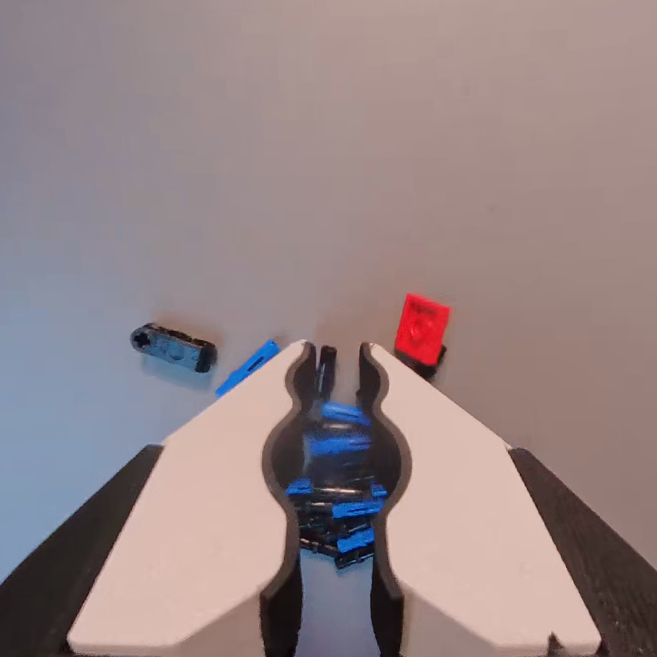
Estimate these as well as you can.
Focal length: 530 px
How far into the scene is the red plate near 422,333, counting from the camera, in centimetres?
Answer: Estimated at 15.0 centimetres.
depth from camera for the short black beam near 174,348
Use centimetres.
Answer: It's about 15.3 centimetres away.
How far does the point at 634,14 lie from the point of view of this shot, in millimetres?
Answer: Estimated at 136 millimetres.
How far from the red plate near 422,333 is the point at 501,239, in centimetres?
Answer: Roughly 3.3 centimetres.
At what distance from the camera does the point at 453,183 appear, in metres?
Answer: The camera is 0.147 metres from the point at 453,183.
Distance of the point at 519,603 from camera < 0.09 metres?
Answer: Yes
